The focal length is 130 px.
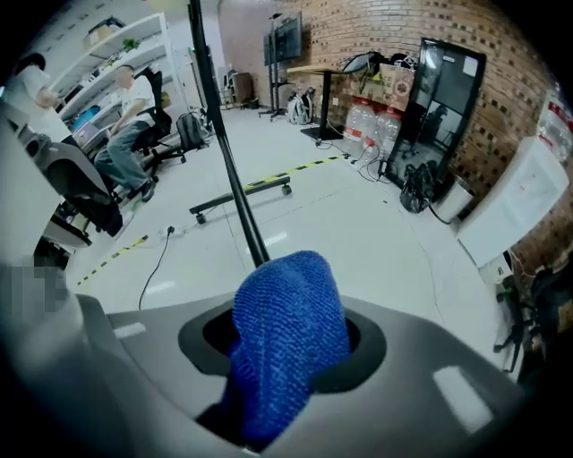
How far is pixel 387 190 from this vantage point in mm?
707

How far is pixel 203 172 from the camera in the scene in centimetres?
92.0

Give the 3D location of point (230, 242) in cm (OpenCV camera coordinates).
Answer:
(-22.6, 6.7, 54.8)

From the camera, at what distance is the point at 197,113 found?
137.5 cm

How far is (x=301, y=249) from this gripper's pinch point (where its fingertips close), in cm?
42.1

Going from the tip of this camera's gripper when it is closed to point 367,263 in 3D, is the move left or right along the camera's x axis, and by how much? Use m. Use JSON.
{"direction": "right", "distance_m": 0.332}

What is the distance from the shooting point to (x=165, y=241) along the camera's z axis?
55.1 centimetres

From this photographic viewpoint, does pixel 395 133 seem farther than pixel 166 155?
No

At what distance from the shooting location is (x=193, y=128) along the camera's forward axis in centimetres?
115.7

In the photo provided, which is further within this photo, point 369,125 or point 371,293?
point 369,125

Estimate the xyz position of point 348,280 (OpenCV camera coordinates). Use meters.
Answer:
(0.231, 0.191, 0.437)

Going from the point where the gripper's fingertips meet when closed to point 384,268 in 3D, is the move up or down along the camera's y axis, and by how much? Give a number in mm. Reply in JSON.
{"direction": "down", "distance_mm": 112}

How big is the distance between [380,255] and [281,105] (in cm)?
250.4

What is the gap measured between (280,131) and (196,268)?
153.0cm

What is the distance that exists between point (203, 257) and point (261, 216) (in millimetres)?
315

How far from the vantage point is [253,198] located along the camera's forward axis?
0.700 metres

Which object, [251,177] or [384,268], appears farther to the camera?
[251,177]

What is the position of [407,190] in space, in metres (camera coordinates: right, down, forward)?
(0.700, -0.204, 0.592)

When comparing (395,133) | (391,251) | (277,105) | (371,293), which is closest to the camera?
(371,293)

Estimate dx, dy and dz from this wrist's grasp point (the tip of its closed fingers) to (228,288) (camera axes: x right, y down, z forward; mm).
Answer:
(-190, 167, 332)

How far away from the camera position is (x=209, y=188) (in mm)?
785

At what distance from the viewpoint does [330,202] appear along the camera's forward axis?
2.172ft

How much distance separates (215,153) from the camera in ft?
3.665

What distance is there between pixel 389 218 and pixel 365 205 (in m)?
0.140

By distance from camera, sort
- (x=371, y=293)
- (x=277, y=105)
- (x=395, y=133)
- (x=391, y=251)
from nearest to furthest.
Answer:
(x=371, y=293) → (x=391, y=251) → (x=395, y=133) → (x=277, y=105)

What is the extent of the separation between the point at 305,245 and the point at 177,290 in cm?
54.6

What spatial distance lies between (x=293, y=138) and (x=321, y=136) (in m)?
0.284
